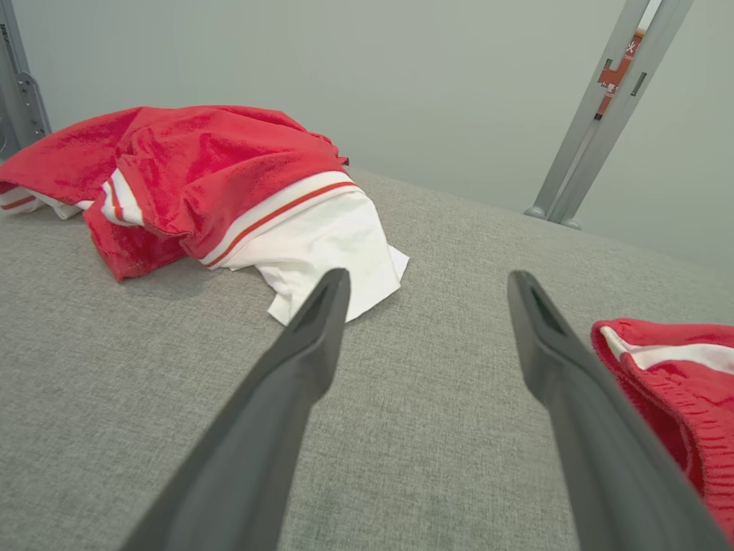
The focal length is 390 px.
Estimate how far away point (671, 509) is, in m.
0.05
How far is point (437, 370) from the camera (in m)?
0.22
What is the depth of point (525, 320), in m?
0.09
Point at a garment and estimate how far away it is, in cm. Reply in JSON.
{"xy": [211, 184], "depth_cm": 22.1}
